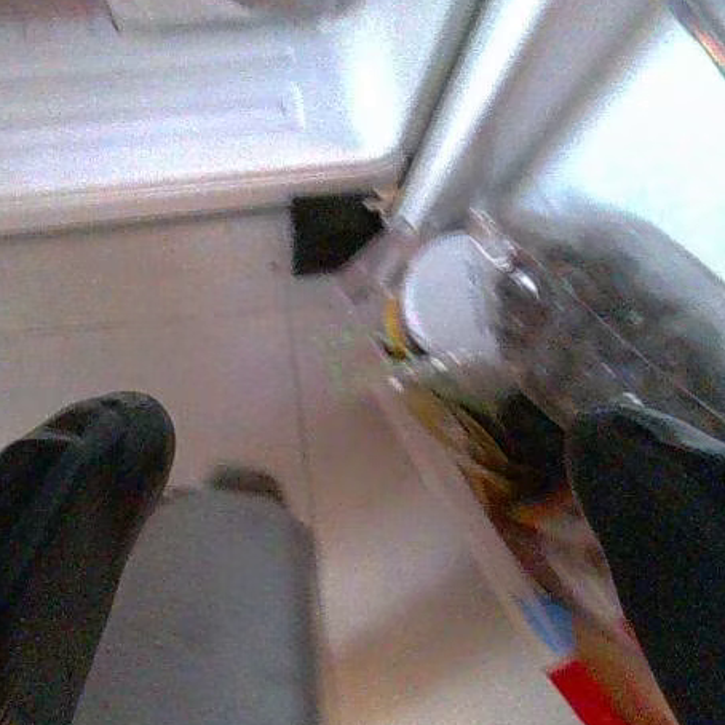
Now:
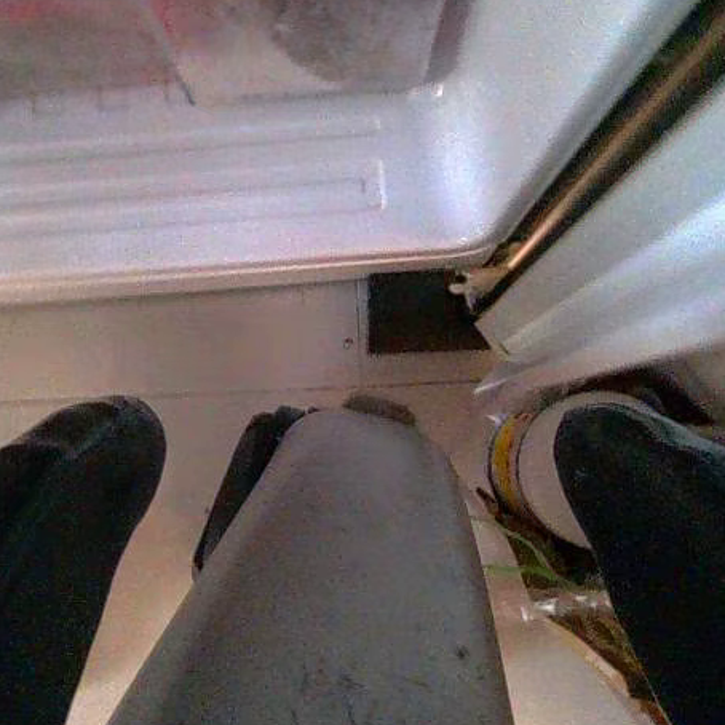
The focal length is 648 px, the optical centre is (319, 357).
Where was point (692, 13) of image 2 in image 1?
out of view
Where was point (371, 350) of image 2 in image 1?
[295, 272]
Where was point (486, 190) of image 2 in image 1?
[390, 101]
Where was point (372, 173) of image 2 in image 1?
[289, 95]
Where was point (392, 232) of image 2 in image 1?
[309, 147]
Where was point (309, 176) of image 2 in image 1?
[230, 98]
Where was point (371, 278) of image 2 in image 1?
[293, 204]
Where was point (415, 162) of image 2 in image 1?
[327, 84]
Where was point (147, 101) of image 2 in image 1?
[73, 29]
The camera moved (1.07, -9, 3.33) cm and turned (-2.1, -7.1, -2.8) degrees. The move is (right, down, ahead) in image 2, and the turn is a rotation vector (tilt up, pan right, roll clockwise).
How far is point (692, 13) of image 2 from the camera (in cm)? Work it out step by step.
Match in image 1: out of view, so can't triangulate
Estimated depth: about 18.0 cm
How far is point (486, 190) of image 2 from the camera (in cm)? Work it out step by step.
Match in image 1: (390, 101)
Lens distortion: small
With the camera's turn undone = (390, 101) rotated by (2.1, 7.1, 2.8) degrees = (488, 73)
Disparity in y = 73 - 190 = -117 px
Pixels from centre = 73 - 357 = -284 px
Depth = (focal length * move down - pixels from centre * move ahead) / disparity = (648 * (-9) - (-284) * 3.33) / (-117) = (-5832 - (-945.72)) / (-117) = -4886.28 / (-117) = 41.8 cm
